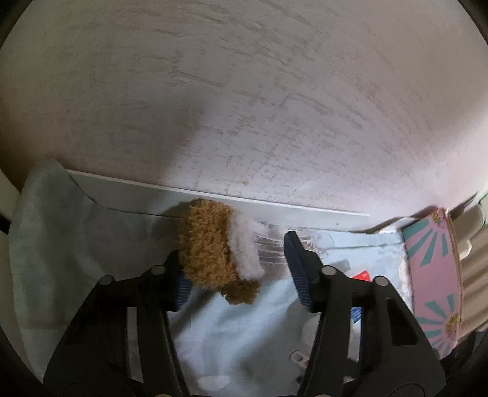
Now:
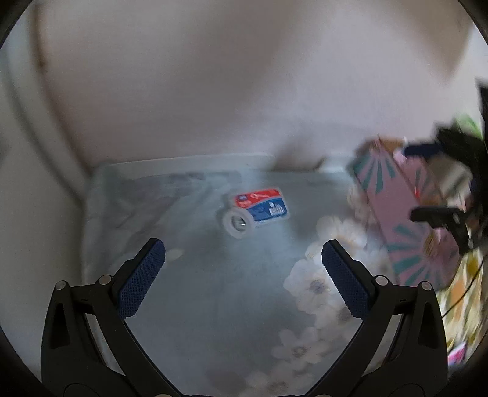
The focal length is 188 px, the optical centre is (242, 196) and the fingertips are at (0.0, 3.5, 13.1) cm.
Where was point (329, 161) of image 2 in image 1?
[394, 223]
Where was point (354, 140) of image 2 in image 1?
[423, 205]
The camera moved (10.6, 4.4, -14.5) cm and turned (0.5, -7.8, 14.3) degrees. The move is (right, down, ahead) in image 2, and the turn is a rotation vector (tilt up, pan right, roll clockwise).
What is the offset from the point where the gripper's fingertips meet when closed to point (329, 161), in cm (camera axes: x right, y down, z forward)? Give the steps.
In image 1: (394, 223)
Lens distortion: too large to triangulate
Estimated depth ≈ 30.1 cm
Right of the camera ≈ 15.2 cm
Down from the camera ≈ -6.1 cm
From the fingertips = (right, down, depth) - fingertips = (15.2, -6.1, 30.1) - (0.0, 3.5, 13.1) = (15.2, -9.6, 17.0) cm
If I closed now, would that point be between the fingertips? no
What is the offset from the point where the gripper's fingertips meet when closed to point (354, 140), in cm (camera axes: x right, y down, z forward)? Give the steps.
In image 1: (423, 205)
Lens distortion: too large to triangulate
Estimated depth ≈ 26.6 cm
Right of the camera ≈ 18.9 cm
Down from the camera ≈ -9.4 cm
From the fingertips = (right, down, depth) - fingertips = (18.9, -9.4, 26.6) - (0.0, 3.5, 13.1) = (18.9, -12.9, 13.5) cm
If I closed now, would that point be between the fingertips? no
